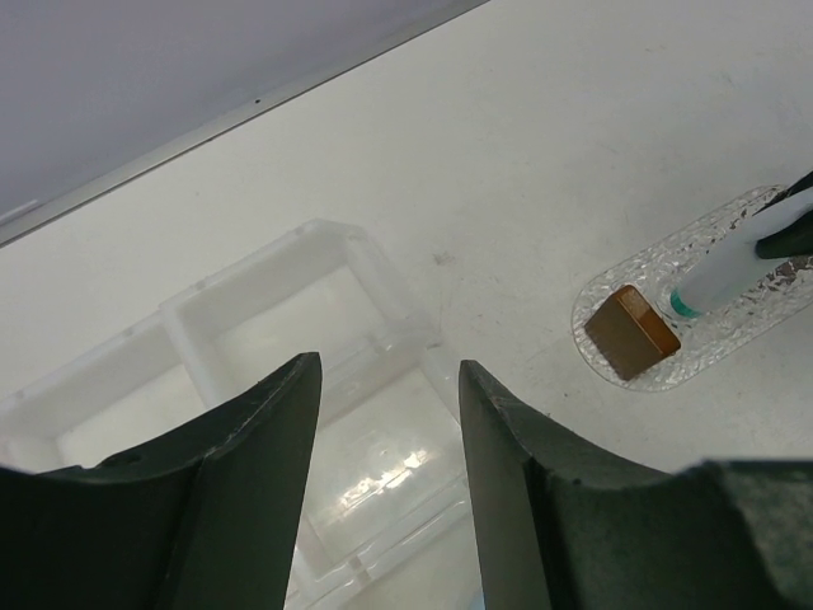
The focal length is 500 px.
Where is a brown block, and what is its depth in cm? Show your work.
Location: (628, 331)
Opposite edges: (605, 301), (653, 363)
Size in the image = sqrt((653 - 605)^2 + (363 - 301)^2) = 78 px
True size ≈ 5.7 cm
Depth = focal length * true size / size in the image = 500 * 5.7 / 78 = 36.5 cm
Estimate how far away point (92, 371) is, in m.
0.39
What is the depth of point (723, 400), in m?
0.42
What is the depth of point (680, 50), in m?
0.56
